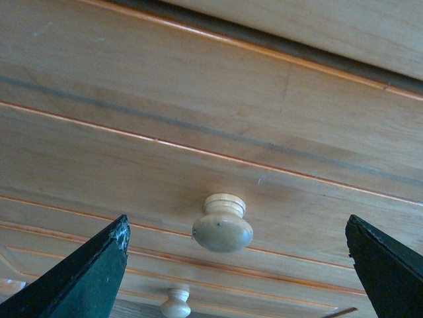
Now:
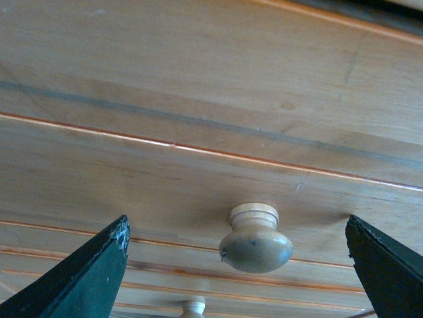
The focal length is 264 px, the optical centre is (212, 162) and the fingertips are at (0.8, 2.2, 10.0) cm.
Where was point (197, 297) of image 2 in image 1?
[181, 285]
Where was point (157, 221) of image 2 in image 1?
[145, 206]
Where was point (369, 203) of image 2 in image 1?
[320, 200]
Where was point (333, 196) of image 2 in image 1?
[289, 191]
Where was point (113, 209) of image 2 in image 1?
[107, 193]
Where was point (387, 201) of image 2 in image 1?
[335, 198]
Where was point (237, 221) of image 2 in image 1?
[209, 208]
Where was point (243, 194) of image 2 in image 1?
[215, 185]
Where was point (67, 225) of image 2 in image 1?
[67, 206]
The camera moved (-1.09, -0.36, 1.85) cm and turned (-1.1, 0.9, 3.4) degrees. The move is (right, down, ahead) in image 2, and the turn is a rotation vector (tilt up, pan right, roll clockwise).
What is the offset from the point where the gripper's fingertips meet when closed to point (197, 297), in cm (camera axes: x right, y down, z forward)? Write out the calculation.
Same point in image 1: (181, 285)
Lens distortion: small
Corrected for the turn = (181, 285) rotated by (1.1, -0.9, -3.4) degrees = (184, 281)
Disparity in y = 281 − 297 = -16 px
Pixels from centre = 281 − 162 = 119 px
Depth = (focal length × move down − pixels from centre × move ahead) / disparity = (264 × (-0.36) − 119 × 1.85) / (-16) = (-95.04 − 220.15) / (-16) = -315.19 / (-16) = 19.7 cm
Right of the camera = (x − centre x) × depth / focal length = (197 − 212) × 19.7 / 264 = -1.1 cm
Down from the camera = (y − centre y) × depth / focal length = (297 − 162) × 19.7 / 264 = 10.1 cm
From the fingertips = (right, down, depth) − fingertips = (-1.1, 10.1, 19.7) − (0.8, 2.2, 10.0) = (-1.9, 7.9, 9.7) cm
Is that point where the fingertips would close? no
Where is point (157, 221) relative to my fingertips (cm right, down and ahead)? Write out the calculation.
Same point in image 1: (145, 206)
Lens distortion: small
Corrected for the turn = (145, 206) rotated by (1.1, -0.9, -3.4) degrees = (143, 205)
Disparity in y = 205 − 221 = -16 px
Pixels from centre = 205 − 162 = 43 px
Depth = (focal length × move down − pixels from centre × move ahead) / disparity = (264 × (-0.36) − 43 × 1.85) / (-16) = (-95.04 − 79.55) / (-16) = -174.59 / (-16) = 10.9 cm
Right of the camera = (x − centre x) × depth / focal length = (157 − 212) × 10.9 / 264 = -2.3 cm
Down from the camera = (y − centre y) × depth / focal length = (221 − 162) × 10.9 / 264 = 2.4 cm
From the fingertips = (right, down, depth) − fingertips = (-2.3, 2.4, 10.9) − (0.8, 2.2, 10.0) = (-3.1, 0.2, 0.9) cm
Is that point where the fingertips would close? maybe
